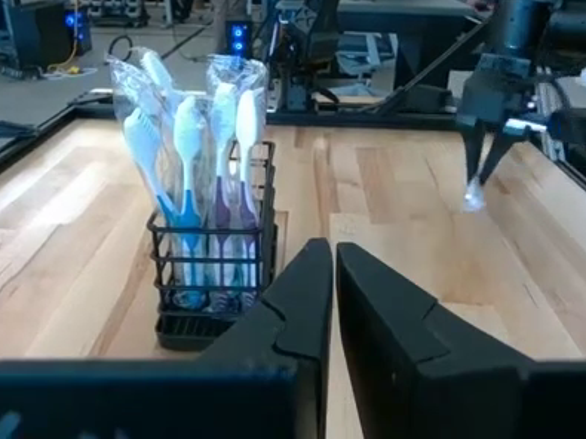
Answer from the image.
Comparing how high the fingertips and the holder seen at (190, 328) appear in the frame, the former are higher.
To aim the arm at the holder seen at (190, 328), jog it 0.080 m to the left and 0.162 m down.
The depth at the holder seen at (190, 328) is 0.339 m.
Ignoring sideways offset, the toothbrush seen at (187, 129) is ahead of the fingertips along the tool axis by 0.146 m.
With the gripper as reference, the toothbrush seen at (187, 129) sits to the left.
